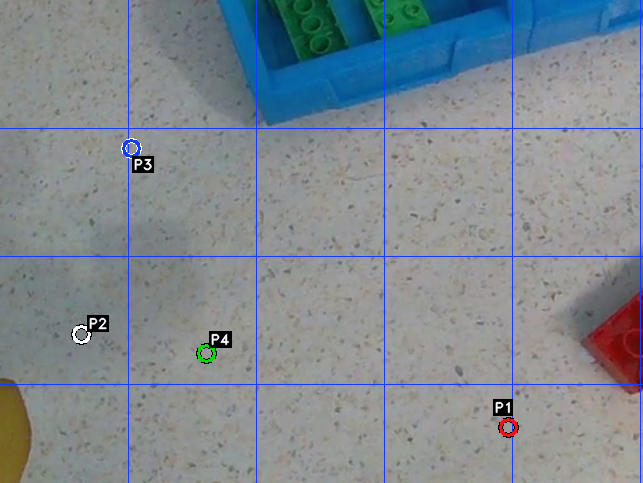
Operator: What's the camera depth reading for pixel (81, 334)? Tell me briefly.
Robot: 36.4 centimetres from the camera.
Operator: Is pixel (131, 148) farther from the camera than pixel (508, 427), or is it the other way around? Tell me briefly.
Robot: Probably pixel (131, 148).
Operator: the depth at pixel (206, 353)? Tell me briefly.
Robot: Looks like 34.8 centimetres.
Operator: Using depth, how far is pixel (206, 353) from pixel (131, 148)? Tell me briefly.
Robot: Just about 14.3 centimetres.
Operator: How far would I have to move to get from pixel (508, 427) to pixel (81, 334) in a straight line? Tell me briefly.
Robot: roughly 23.8 centimetres
